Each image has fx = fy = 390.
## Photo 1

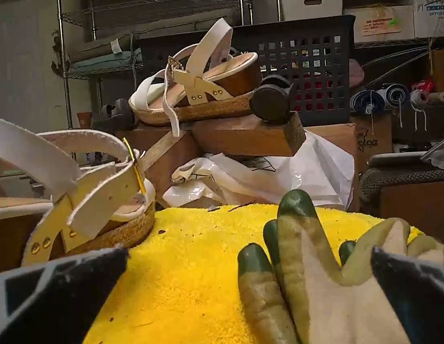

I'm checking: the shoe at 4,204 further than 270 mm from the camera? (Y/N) N.
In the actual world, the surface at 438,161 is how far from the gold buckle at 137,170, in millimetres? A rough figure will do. 1771
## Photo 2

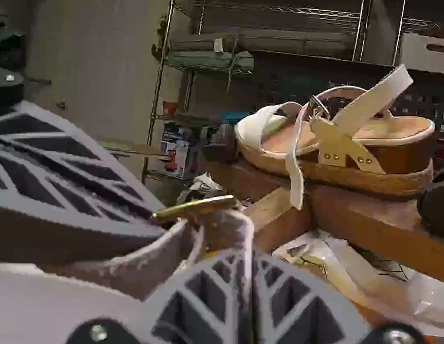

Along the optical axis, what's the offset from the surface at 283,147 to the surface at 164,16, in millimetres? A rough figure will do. 2523
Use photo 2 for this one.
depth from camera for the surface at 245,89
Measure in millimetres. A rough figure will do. 2515
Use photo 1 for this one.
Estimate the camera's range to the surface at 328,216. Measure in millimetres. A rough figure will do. 364
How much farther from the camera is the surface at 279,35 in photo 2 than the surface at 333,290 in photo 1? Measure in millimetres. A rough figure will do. 2072
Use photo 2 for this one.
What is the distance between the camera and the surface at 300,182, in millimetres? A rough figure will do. 333
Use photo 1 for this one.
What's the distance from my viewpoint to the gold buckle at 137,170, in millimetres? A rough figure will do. 223
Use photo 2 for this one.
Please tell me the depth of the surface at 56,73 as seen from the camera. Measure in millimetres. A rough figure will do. 3398
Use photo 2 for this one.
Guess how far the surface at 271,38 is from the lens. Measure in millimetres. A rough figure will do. 2297
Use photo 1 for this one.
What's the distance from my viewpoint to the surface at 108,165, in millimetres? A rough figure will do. 220
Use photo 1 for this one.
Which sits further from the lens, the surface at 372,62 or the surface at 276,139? surface at 372,62
